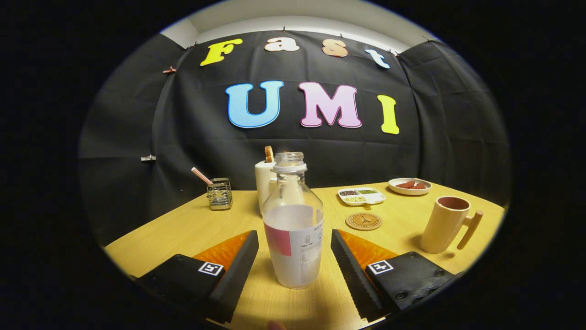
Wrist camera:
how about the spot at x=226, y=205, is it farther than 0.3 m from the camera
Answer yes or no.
yes

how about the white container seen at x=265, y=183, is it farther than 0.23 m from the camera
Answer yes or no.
yes

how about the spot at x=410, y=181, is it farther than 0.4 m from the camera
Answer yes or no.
yes

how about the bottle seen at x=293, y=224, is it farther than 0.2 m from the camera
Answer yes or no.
no

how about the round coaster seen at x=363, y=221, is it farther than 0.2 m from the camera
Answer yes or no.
yes

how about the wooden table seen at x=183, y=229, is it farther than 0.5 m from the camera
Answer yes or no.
no

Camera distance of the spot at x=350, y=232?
0.285 m

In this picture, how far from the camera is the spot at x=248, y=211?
0.421 m

